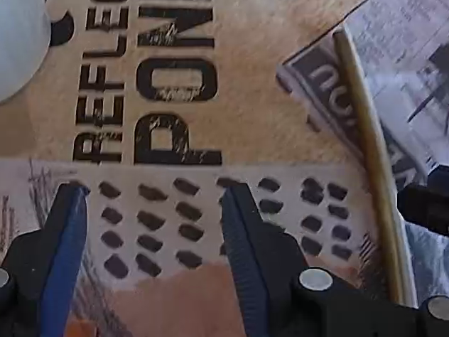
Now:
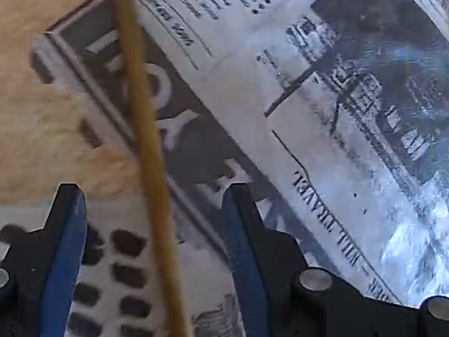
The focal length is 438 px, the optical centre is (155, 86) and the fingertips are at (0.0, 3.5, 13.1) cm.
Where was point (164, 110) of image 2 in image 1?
[352, 114]
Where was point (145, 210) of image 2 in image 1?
[347, 172]
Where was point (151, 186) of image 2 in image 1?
[350, 158]
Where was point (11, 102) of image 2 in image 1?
[264, 104]
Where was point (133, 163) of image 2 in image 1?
[339, 144]
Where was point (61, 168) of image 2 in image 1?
[298, 144]
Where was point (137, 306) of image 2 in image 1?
[343, 232]
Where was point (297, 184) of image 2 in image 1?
[428, 162]
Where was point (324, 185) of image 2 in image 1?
[443, 164]
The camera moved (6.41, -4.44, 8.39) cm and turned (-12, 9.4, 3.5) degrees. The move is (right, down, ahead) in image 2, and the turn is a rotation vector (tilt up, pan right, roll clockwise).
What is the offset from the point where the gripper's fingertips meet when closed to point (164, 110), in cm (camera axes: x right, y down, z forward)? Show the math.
In image 1: (352, 114)
Lens distortion: too large to triangulate
Depth by eye ≈ 14.0 cm
Right of the camera = (x - centre x) × depth / focal length = (164 - 155) × 14.0 / 438 = 0.3 cm
Down from the camera = (y - centre y) × depth / focal length = (110 - 86) × 14.0 / 438 = 0.8 cm
Offset = (right, down, depth) - fingertips = (0.3, 0.8, 14.0) - (0.0, 3.5, 13.1) = (0.3, -2.7, 0.9) cm
Is that point where the fingertips would close? no
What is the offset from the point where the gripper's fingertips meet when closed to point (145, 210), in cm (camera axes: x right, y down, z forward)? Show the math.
In image 1: (347, 172)
Lens distortion: noticeable, but triangulation still works here
Without the rotation = (347, 172) rotated by (12, -9.4, -3.5) degrees = (266, 68)
Disparity in y = 68 - 210 = -142 px
Pixels from centre = 68 - 86 = -18 px
Depth = (focal length × move down - pixels from centre × move ahead) / disparity = (438 × (-4.44) - (-18) × 8.39) / (-142) = (-1944.72 - (-151.02)) / (-142) = -1793.7 / (-142) = 12.6 cm
Right of the camera = (x - centre x) × depth / focal length = (145 - 155) × 12.6 / 438 = -0.3 cm
Down from the camera = (y - centre y) × depth / focal length = (210 - 86) × 12.6 / 438 = 3.6 cm
Offset = (right, down, depth) - fingertips = (-0.3, 3.6, 12.6) - (0.0, 3.5, 13.1) = (-0.3, 0.1, -0.5) cm
Is that point where the fingertips would close? yes
